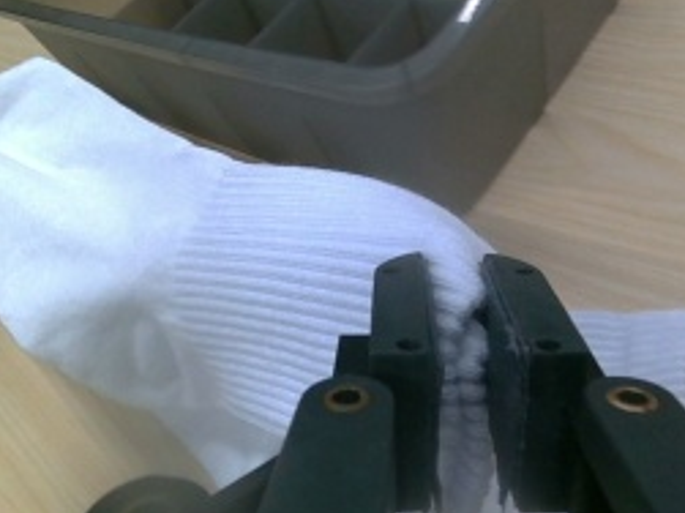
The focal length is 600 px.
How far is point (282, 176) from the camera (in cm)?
16.0
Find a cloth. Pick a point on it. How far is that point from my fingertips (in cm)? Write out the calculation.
Where the fingertips would meet: pixel (447, 301), depth ≈ 11.2 cm
Cloth: pixel (170, 260), depth ≈ 15.6 cm
Forward = object depth - fingertip depth = 15.6 - 11.2 = 4.4 cm
Right of the fingertips ≈ -6.9 cm
Down from the fingertips ≈ -0.8 cm
Total distance = √(forward² + right² + down²) = √(4.4² + (-6.9)² + (-0.8)²) = 8.2 cm
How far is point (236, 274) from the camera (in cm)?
13.7
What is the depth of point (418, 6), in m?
0.242
